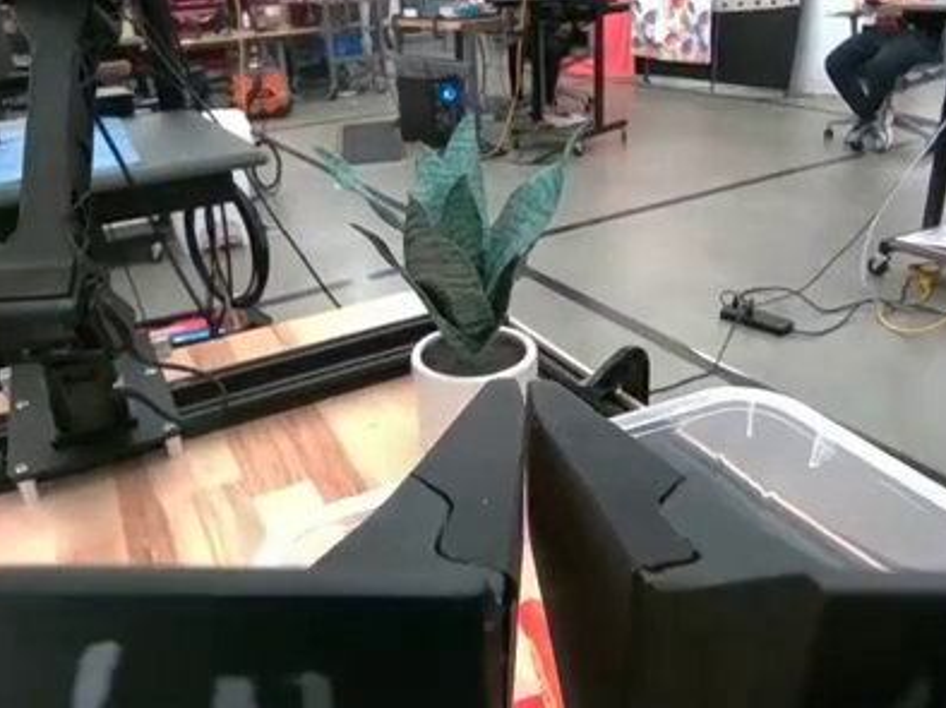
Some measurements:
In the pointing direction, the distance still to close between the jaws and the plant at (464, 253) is 42.3 centimetres.
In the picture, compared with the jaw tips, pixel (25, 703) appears lower.
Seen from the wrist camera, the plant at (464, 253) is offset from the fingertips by 0.3 centimetres left.
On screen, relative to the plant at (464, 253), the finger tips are lower.
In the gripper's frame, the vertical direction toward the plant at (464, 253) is down.
